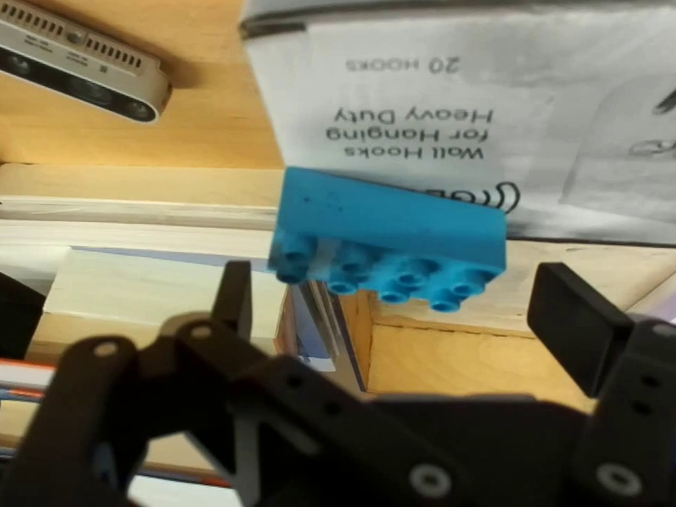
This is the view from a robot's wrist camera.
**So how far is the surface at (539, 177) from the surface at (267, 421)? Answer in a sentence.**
They're about 3.7 inches apart.

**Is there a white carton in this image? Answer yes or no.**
Yes.

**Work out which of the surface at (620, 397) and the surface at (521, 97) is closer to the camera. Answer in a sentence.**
The surface at (620, 397) is nearer the lens.

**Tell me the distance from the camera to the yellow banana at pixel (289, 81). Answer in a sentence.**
I don't see the yellow banana anywhere in the frame.

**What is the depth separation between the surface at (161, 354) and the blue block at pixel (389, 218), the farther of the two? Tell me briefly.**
Something like 1.4 inches.

